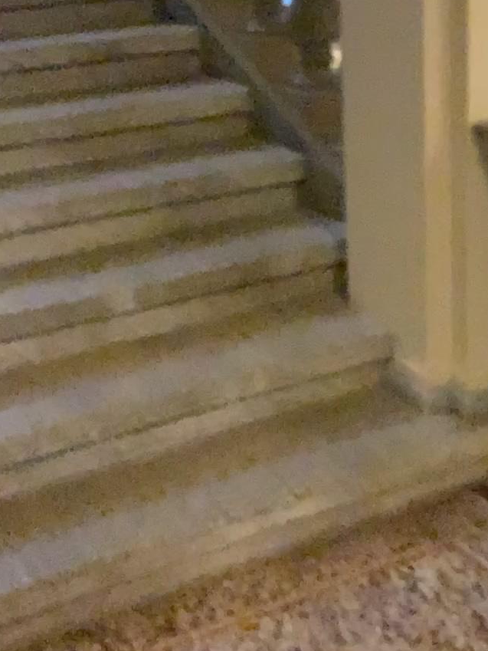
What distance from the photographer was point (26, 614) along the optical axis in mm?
2447

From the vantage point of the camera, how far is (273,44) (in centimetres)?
384

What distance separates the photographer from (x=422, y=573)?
8.66 feet

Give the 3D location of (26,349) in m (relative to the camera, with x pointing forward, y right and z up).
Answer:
(3.00, -0.51, -0.06)

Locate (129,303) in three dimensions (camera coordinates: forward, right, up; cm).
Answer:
(316, -29, 6)

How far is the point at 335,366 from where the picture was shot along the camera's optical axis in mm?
3029

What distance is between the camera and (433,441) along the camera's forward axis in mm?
2881

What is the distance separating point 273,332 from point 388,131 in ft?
1.95

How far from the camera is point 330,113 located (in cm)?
353

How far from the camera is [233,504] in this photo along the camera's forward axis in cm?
268

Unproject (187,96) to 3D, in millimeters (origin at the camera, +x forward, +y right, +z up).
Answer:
(3782, -174, 699)

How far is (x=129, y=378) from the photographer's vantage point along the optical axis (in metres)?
2.95

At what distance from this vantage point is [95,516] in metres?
2.67
